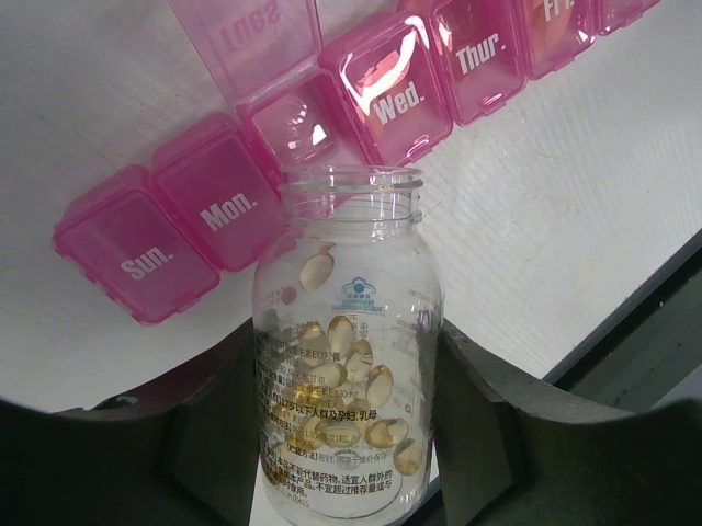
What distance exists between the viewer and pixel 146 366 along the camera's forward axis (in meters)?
0.161

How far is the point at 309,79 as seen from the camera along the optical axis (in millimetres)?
113

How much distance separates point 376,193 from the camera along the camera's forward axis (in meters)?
0.100

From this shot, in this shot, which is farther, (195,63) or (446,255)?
(446,255)

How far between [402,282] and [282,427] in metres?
0.047

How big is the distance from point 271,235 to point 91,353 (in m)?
0.081

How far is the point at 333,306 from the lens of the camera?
99 mm

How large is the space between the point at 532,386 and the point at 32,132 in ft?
0.442

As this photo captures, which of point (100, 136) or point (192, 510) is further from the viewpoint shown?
point (100, 136)

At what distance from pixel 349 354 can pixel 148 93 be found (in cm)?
8.9

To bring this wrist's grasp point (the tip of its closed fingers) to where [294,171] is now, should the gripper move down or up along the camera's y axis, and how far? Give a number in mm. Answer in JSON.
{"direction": "up", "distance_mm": 41}

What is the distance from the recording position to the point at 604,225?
0.741ft

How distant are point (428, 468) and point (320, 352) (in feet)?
0.169

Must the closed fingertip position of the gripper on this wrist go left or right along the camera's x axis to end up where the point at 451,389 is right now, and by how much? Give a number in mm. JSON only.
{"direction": "right", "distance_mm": 25}

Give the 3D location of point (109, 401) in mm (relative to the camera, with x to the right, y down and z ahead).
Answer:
(-42, 23, 73)

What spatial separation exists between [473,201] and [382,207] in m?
0.093

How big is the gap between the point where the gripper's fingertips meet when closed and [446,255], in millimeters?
65

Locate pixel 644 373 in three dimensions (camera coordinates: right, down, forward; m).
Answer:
(0.224, 0.080, 0.329)

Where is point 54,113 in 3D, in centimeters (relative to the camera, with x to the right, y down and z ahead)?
(-7.8, -4.1, 11.0)

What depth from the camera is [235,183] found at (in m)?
0.117

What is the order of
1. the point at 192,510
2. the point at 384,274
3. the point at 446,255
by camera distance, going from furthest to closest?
1. the point at 446,255
2. the point at 384,274
3. the point at 192,510

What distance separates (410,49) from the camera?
117 millimetres

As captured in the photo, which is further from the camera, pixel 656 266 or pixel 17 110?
pixel 656 266

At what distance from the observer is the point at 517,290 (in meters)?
0.225

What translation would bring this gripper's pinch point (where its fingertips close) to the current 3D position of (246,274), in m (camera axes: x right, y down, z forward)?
(-0.038, -0.015, 0.008)

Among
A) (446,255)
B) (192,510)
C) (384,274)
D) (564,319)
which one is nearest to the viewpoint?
(192,510)

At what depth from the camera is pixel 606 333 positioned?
11.18 inches
